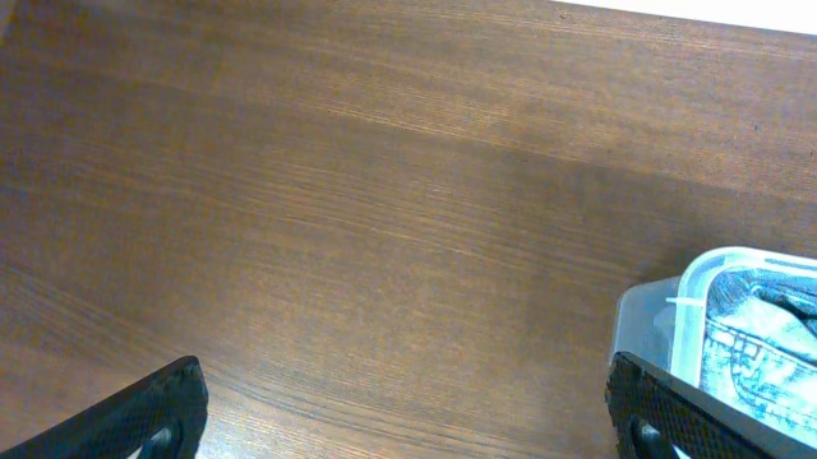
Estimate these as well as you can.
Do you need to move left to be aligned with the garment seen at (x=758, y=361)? no
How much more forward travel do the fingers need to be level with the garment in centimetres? 9.5
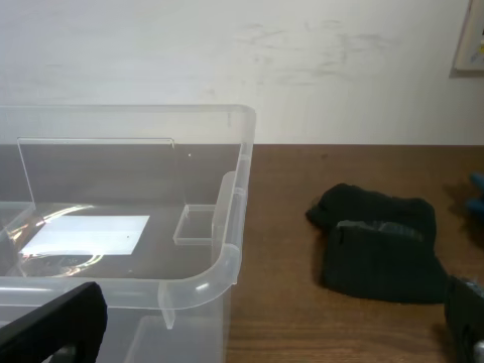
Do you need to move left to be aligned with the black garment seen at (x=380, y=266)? no
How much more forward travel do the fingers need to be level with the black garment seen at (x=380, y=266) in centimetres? 17.4
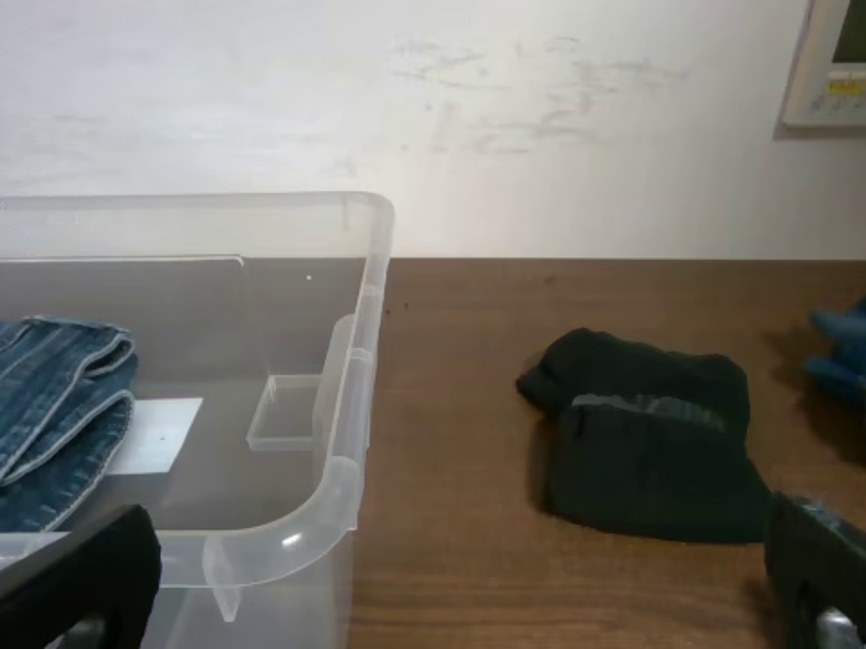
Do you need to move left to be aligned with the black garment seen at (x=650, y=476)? no
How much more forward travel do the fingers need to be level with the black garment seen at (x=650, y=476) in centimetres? 17.5
